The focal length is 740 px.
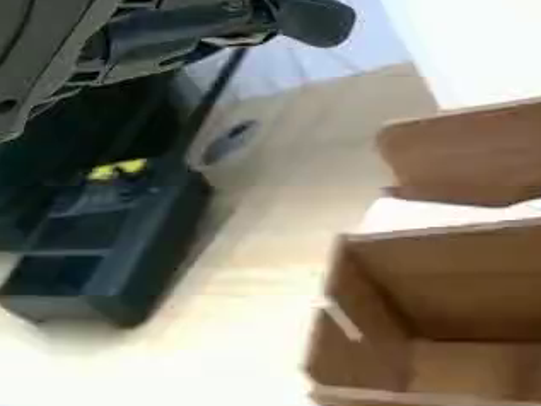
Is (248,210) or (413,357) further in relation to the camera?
(248,210)

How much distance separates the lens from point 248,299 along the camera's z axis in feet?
1.649

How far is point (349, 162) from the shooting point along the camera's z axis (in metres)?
0.572

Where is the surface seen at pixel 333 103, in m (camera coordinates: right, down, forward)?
(0.059, -0.090, 0.685)

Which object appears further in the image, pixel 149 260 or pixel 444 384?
pixel 149 260

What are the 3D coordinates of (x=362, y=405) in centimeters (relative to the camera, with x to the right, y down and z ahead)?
(2.7, 5.9, 21.2)

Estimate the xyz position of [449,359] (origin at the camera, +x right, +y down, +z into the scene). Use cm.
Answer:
(6.3, 5.5, 25.5)

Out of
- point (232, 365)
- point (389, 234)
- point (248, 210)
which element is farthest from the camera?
point (248, 210)

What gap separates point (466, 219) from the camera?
0.224 m

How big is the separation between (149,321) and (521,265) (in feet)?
1.281

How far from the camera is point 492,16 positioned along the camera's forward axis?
1.396ft

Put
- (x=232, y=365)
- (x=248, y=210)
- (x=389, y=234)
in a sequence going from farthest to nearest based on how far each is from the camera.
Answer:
(x=248, y=210) > (x=232, y=365) > (x=389, y=234)

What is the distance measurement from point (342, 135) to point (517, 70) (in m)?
0.199

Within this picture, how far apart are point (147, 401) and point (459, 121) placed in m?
0.324

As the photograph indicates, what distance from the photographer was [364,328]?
24.6 centimetres

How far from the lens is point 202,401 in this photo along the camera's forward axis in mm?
444

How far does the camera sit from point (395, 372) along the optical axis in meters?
0.254

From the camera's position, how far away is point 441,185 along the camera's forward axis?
24.3cm

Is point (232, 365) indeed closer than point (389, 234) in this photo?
No

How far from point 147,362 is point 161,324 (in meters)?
0.035

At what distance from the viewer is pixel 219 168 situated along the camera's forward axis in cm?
71.3

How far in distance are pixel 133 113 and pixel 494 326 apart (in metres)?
0.572

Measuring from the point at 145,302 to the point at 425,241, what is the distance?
1.209ft
